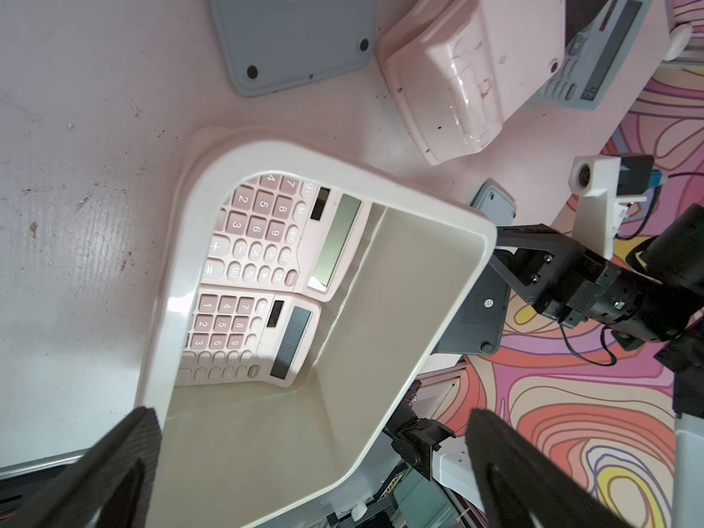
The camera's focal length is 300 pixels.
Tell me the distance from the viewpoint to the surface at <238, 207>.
9.2 inches.
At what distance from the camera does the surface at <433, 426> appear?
About 22.0 inches.
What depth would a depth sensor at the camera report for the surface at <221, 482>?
10.2 inches or so.
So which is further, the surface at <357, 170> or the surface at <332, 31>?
The surface at <332, 31>, I'd say.
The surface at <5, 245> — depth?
The camera is 6.9 inches from the surface at <5, 245>.
